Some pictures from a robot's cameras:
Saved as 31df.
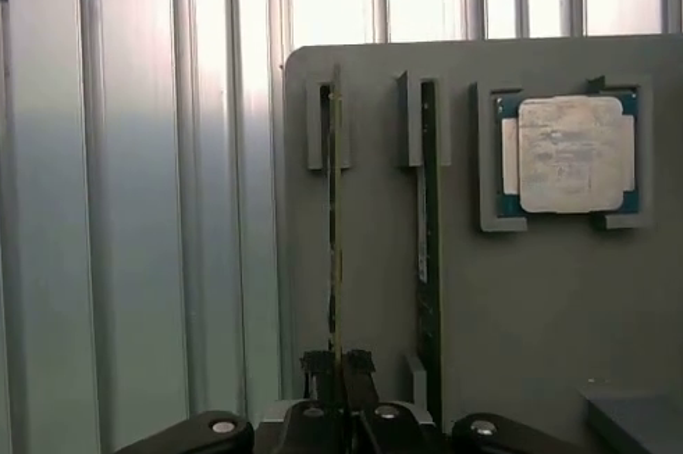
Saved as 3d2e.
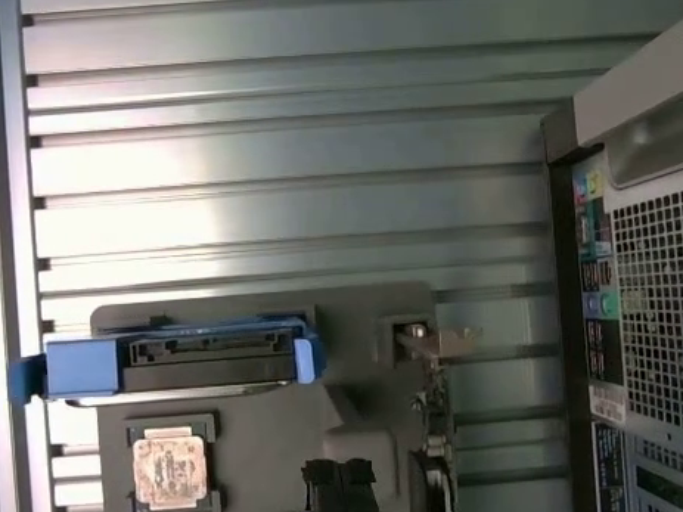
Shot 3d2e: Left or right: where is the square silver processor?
left
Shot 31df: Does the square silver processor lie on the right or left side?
right
